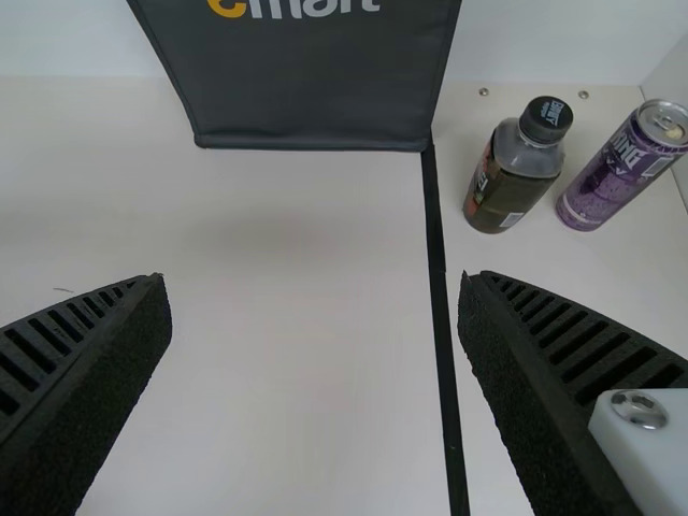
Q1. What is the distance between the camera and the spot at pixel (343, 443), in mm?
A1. Maybe 397 millimeters.

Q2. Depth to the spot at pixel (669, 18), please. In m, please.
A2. The camera is 0.527 meters from the spot at pixel (669, 18).

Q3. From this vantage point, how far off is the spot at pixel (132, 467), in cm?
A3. 38.4 centimeters, roughly.

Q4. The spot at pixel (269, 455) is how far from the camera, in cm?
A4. Estimated at 39.1 centimeters.

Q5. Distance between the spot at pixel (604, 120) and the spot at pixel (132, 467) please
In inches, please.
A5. Just about 27.7 inches.

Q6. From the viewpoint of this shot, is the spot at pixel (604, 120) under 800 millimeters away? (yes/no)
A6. yes

